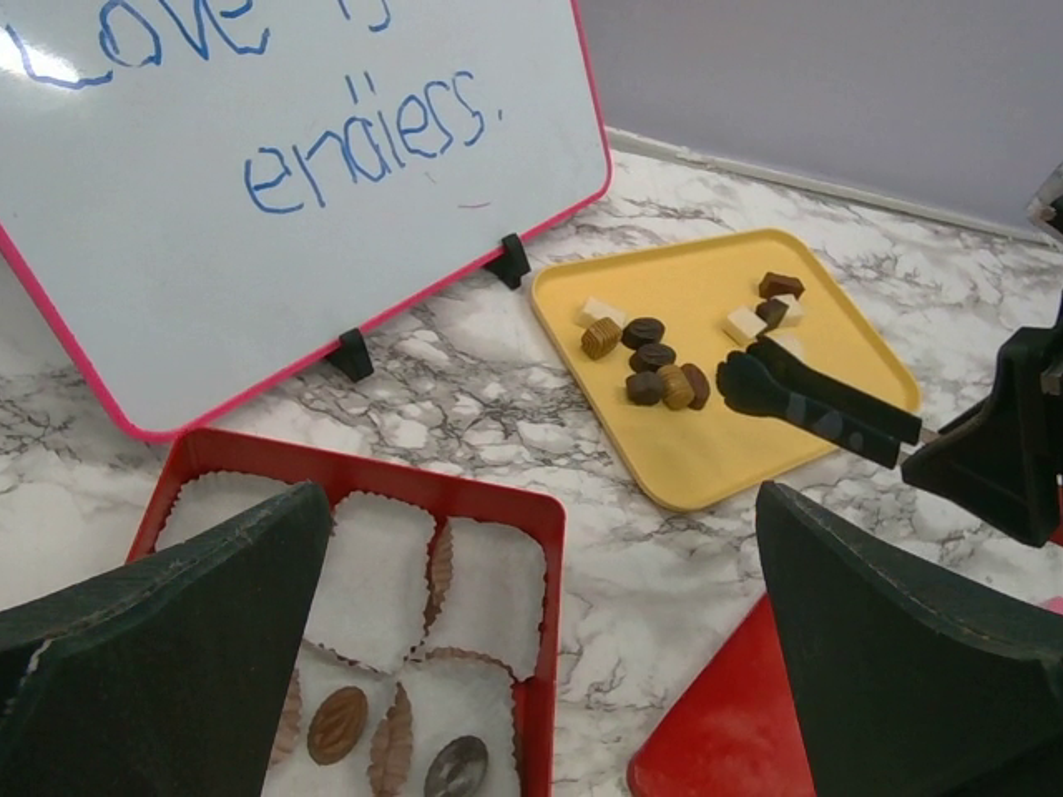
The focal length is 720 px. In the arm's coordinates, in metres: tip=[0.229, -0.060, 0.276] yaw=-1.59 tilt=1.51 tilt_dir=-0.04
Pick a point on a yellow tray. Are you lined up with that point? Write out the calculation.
Yellow tray: pixel (698, 455)
Where the gripper would land if lowered straight down: (395, 745)
Gap right in the picture ≈ 0.188 m
Gap up in the picture ≈ 0.206 m
Picture right, in the arm's axes = (cos(yaw), sin(yaw)) = (cos(-1.59), sin(-1.59)) = (-0.019, -1.000)
Picture up, in the arm's axes = (-sin(yaw), cos(yaw)) = (1.000, -0.019)
Move = gap right × picture right + gap up × picture up = 0.188 × (-0.019, -1.000) + 0.206 × (1.000, -0.019) = (0.202, -0.192) m
New position = tip + move = (0.229, -0.060) + (0.202, -0.192) = (0.431, -0.252) m
Distance to move = √(0.202² + (-0.192)²) = 0.279 m
Lined up (within 0.02 m)? 0.279 ≥ 0.02, so no
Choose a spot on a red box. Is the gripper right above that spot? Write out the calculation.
Red box: pixel (213, 449)
Where the gripper would land if lowered straight down: (395, 745)
Gap right in the picture ≈ -0.113 m
Gap up in the picture ≈ 0.129 m
Picture right, in the arm's axes = (cos(yaw), sin(yaw)) = (cos(-1.59), sin(-1.59)) = (-0.019, -1.000)
Picture up, in the arm's axes = (-sin(yaw), cos(yaw)) = (1.000, -0.019)
Move = gap right × picture right + gap up × picture up = -0.113 × (-0.019, -1.000) + 0.129 × (1.000, -0.019) = (0.131, 0.111) m
New position = tip + move = (0.229, -0.060) + (0.131, 0.111) = (0.360, 0.051) m
Distance to move = √(0.131² + 0.111²) = 0.172 m
Lined up (within 0.02 m)? 0.172 ≥ 0.02, so no
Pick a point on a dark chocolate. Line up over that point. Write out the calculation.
Dark chocolate: pixel (643, 331)
Where the gripper would land if lowered straight down: (395, 745)
Gap right in the picture ≈ 0.144 m
Gap up in the picture ≈ 0.298 m
Picture right, in the arm's axes = (cos(yaw), sin(yaw)) = (cos(-1.59), sin(-1.59)) = (-0.019, -1.000)
Picture up, in the arm's axes = (-sin(yaw), cos(yaw)) = (1.000, -0.019)
Move = gap right × picture right + gap up × picture up = 0.144 × (-0.019, -1.000) + 0.298 × (1.000, -0.019) = (0.295, -0.150) m
New position = tip + move = (0.229, -0.060) + (0.295, -0.150) = (0.524, -0.210) m
Distance to move = √(0.295² + (-0.150)²) = 0.331 m
Already lined up (within 0.02 m)? 0.331 ≥ 0.02, so no
